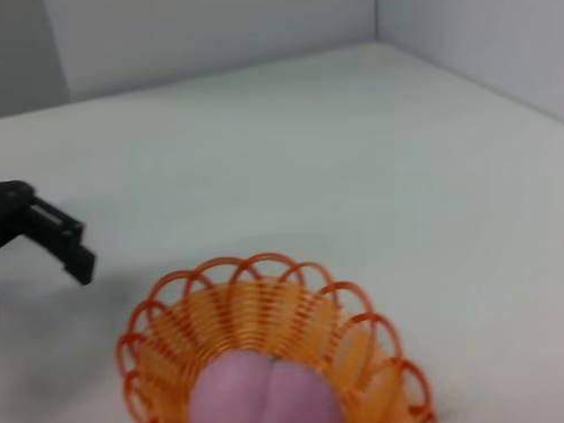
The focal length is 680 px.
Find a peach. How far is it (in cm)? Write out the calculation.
Location: (266, 415)
Endpoints: (188, 408), (341, 408)
Size in pixels = 341 − 188 = 153 px
True size ≈ 6.2 cm
Distance = focal length × true size / size in pixels = 680 × 6.2 / 153 = 27.6 cm
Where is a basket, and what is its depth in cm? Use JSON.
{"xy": [228, 313], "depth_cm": 36.7}
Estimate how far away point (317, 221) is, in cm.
47.9
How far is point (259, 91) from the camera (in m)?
0.73
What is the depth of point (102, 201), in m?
0.55
